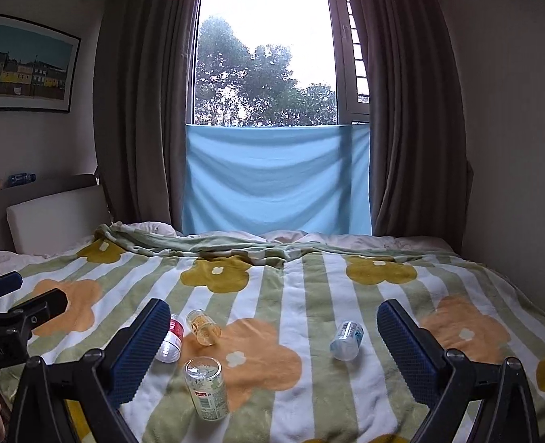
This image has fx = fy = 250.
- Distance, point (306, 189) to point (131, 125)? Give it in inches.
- 40.3 inches
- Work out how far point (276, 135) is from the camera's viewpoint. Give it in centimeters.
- 128.5 centimeters
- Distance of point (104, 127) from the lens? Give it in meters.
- 1.120 meters
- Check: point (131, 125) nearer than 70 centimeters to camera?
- No
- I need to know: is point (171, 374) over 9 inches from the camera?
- Yes
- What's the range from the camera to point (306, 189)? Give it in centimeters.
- 133.5 centimeters
